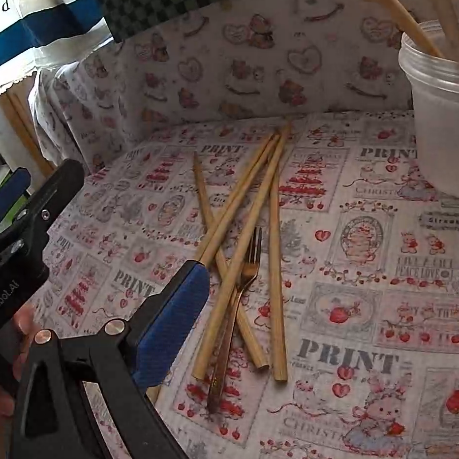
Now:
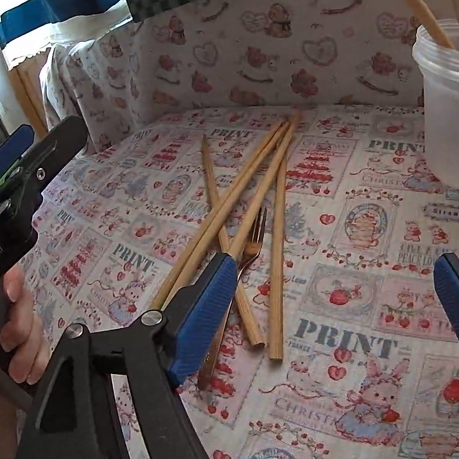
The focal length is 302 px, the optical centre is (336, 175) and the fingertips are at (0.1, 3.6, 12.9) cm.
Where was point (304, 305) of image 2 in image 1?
[305, 325]
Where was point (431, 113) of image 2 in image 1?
[422, 123]
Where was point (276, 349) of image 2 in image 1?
[280, 370]
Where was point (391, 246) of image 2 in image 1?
[388, 259]
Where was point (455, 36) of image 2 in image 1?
[440, 37]
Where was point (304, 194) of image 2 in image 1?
[298, 210]
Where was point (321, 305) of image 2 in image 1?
[322, 324]
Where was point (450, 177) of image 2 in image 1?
[444, 184]
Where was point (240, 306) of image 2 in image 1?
[242, 328]
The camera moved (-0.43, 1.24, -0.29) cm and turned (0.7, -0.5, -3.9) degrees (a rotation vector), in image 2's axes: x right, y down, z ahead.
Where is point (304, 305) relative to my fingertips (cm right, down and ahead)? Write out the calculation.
In image 1: (305, 325)
Lens distortion: too large to triangulate
Depth by eye ≈ 15.9 cm
Right of the camera ≈ -1.8 cm
Down from the camera ≈ 7.3 cm
Offset = (right, down, depth) - fingertips = (-1.8, 7.3, 15.9) - (0.1, 3.6, 12.9) = (-1.9, 3.7, 3.0) cm
Would the fingertips close on that exact spot? no
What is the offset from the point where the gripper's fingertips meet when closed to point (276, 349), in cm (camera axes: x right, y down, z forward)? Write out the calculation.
In image 1: (280, 370)
Lens distortion: too large to triangulate
Depth by eye ≈ 13.5 cm
Right of the camera ≈ -3.1 cm
Down from the camera ≈ 8.9 cm
Offset = (right, down, depth) - fingertips = (-3.1, 8.9, 13.5) - (0.1, 3.6, 12.9) = (-3.2, 5.3, 0.6) cm
Would the fingertips close on that exact spot? no
